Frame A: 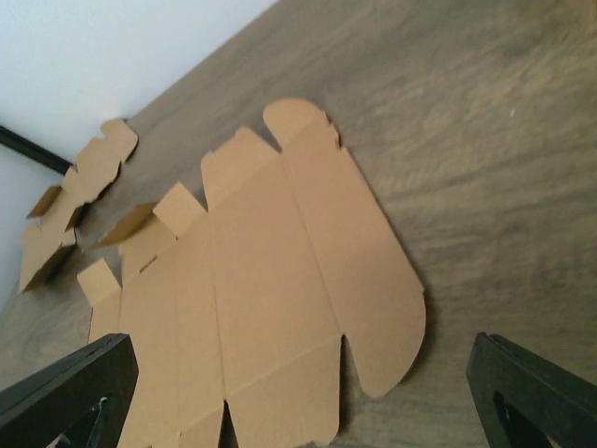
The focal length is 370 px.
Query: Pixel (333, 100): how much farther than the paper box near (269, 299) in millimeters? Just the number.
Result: 56
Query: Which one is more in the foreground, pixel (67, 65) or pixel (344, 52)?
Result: pixel (344, 52)
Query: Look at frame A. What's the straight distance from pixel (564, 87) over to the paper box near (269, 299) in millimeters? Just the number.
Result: 205
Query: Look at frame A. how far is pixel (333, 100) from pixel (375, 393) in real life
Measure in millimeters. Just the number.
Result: 225
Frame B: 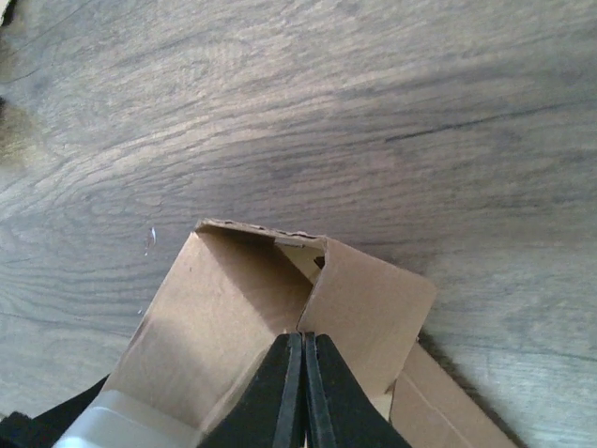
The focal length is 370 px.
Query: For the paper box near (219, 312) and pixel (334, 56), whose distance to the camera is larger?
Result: pixel (334, 56)
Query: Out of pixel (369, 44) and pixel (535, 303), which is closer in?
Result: pixel (535, 303)
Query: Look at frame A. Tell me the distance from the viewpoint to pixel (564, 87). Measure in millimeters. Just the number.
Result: 183
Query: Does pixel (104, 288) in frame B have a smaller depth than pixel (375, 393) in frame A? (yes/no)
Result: No.
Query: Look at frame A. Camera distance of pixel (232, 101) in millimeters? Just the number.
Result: 432
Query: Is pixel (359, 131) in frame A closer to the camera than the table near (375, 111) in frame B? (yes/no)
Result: No.
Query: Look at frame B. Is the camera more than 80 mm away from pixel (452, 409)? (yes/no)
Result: Yes.
